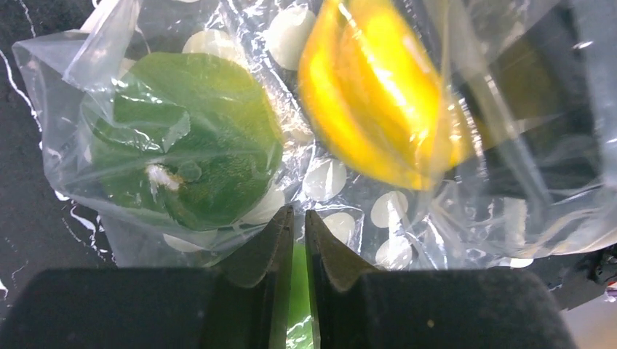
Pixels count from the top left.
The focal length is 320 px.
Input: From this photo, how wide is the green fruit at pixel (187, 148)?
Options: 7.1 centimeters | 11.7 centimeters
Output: 7.1 centimeters
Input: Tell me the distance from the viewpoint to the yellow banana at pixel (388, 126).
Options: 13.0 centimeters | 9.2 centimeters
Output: 13.0 centimeters
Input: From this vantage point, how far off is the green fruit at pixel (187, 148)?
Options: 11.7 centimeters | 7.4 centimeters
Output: 11.7 centimeters
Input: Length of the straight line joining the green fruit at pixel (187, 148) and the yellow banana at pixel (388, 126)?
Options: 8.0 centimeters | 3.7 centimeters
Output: 8.0 centimeters
